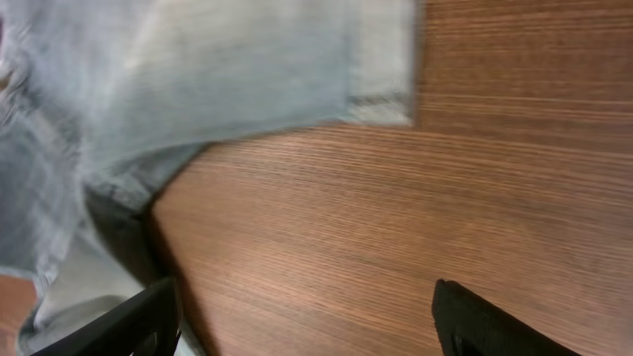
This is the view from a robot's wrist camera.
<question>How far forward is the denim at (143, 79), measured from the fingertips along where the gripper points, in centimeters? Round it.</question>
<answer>Approx. 23 cm.</answer>
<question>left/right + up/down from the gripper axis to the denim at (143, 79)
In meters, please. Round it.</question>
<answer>Move 0.16 m left and 0.03 m up.</answer>
